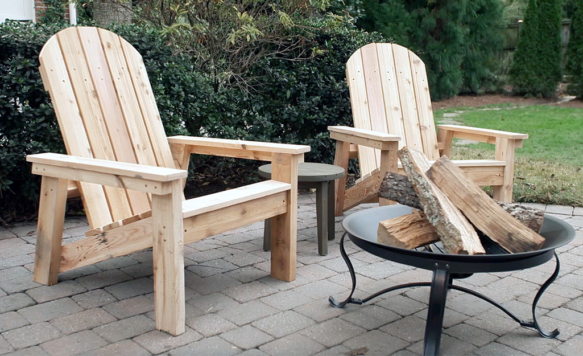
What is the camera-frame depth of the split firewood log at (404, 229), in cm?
198.9
